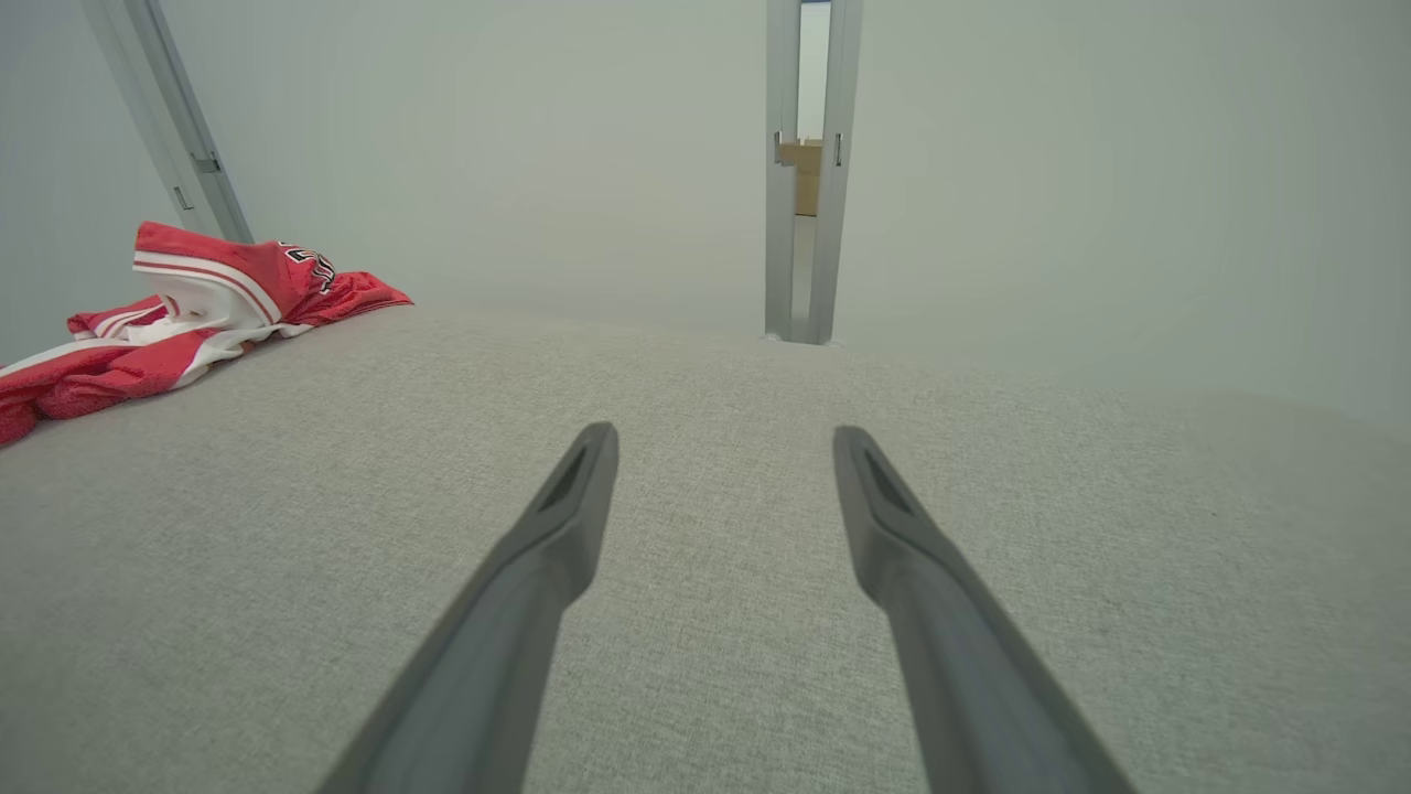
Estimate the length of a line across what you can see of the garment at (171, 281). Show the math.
True size ≈ 12.9 cm
Endpoints: (149, 222), (205, 373)
Apparent size = sqrt((205 - 149)^2 + (373 - 222)^2) = 161 px
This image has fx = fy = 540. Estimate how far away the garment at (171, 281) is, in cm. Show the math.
Distance from the camera = focal length * true size / apparent size = 540 * 12.9 / 161 = 43.3 cm
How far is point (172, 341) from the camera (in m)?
0.429
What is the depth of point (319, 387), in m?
0.403
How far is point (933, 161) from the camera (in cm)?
61.3
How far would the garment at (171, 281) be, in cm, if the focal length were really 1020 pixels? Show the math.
Distance from the camera = focal length * true size / apparent size = 1020 * 12.9 / 161 = 81.7 cm
